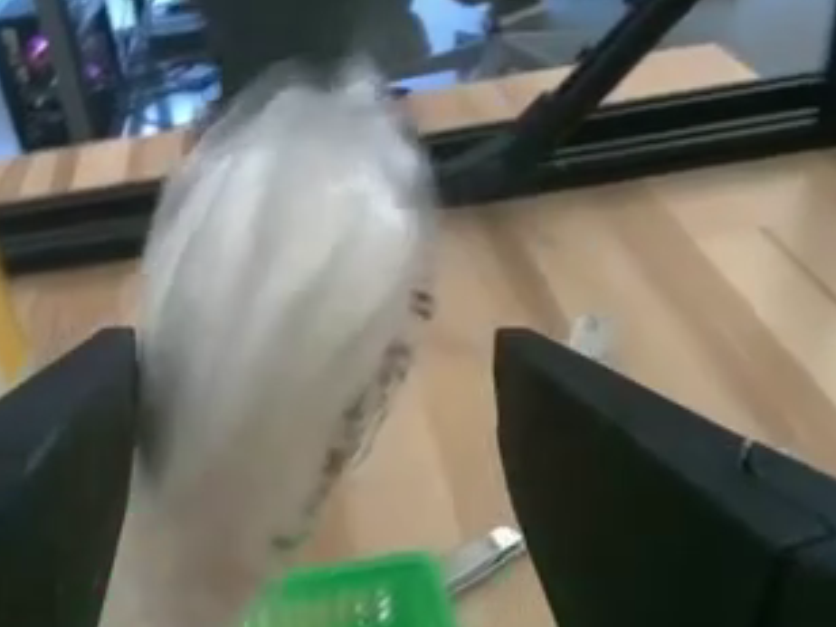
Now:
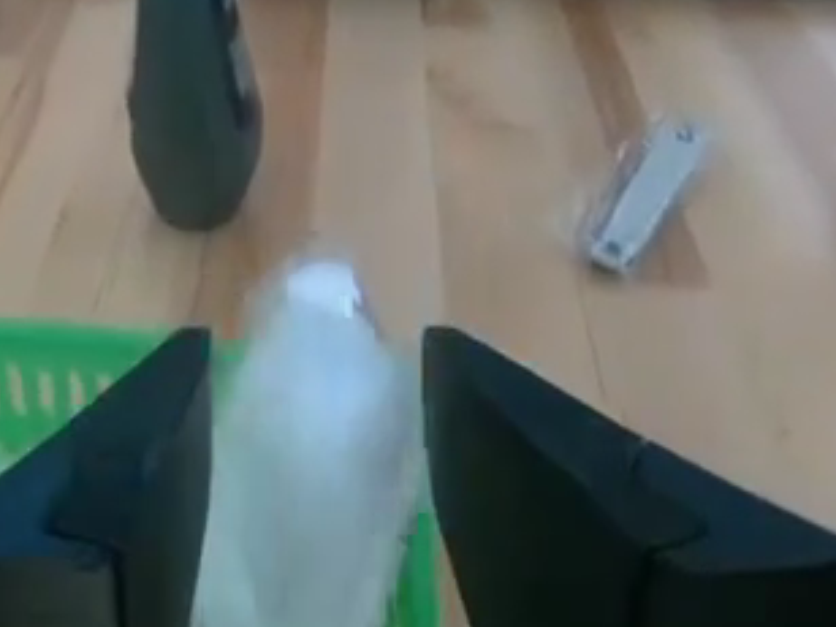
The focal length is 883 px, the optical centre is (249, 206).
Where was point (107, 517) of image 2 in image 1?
on the gripper
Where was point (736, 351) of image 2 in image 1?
hidden
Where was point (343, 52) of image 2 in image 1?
hidden
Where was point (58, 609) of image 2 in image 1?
on the gripper
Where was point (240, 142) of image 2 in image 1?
hidden
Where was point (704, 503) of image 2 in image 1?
on the gripper
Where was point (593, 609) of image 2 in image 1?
on the gripper
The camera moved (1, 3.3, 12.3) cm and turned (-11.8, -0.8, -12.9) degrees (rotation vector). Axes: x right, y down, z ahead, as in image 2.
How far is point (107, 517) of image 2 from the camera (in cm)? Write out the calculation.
In image 1: it moves with the camera, so can't triangulate
Depth ≈ 6.1 cm
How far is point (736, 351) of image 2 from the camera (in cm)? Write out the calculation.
In image 1: hidden, so can't triangulate
Depth ≈ 26.7 cm
